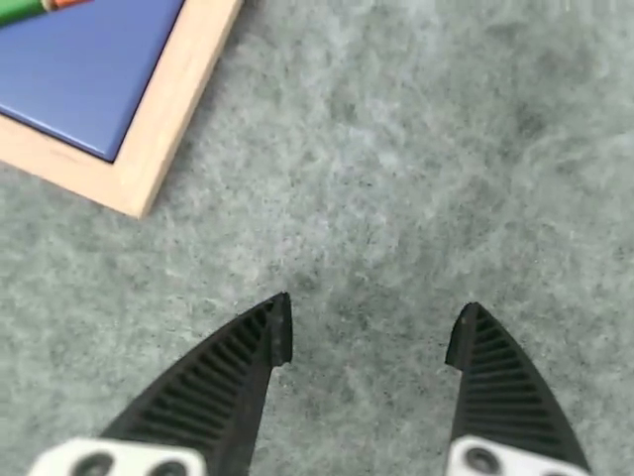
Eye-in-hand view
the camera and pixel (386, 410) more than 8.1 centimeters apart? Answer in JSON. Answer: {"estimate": true}
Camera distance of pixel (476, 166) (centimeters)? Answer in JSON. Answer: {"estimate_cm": 13.1}
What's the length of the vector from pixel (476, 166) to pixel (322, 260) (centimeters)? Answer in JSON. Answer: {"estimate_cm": 5.3}
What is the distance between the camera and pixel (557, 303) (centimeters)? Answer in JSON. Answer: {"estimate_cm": 14.2}
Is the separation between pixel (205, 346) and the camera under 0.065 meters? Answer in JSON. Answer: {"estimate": false}
